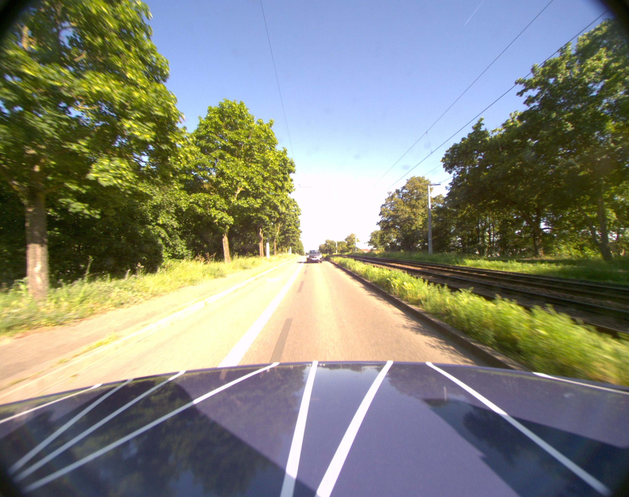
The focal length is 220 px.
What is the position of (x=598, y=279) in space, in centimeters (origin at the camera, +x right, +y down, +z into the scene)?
(1041, 105, 814)

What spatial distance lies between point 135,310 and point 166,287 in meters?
2.41

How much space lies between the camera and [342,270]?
16.4 meters

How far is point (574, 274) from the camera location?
28.9 feet

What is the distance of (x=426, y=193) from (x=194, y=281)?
38494mm

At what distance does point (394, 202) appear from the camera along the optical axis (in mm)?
38914

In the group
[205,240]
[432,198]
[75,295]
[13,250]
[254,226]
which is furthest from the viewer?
[432,198]

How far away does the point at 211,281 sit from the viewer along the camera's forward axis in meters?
11.3

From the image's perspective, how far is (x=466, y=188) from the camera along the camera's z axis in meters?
24.1

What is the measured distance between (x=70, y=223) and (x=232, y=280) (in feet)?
22.1

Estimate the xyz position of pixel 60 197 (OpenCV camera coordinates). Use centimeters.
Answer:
(-677, -142, 586)

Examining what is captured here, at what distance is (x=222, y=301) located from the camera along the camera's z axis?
783 centimetres

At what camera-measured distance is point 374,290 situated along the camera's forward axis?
26.3 feet

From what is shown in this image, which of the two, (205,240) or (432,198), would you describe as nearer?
(205,240)

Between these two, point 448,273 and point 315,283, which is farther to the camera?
point 448,273

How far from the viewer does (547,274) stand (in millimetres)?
9794

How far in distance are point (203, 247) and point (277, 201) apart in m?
8.13

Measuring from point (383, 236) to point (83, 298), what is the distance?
69866 mm

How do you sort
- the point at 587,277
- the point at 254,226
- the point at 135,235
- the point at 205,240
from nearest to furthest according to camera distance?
the point at 587,277, the point at 135,235, the point at 205,240, the point at 254,226

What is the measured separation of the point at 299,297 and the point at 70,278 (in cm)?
1088

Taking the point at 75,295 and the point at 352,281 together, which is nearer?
the point at 75,295

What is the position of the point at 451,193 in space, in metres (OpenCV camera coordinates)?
(15.46, -6.54, 25.19)

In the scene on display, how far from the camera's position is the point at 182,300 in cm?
742
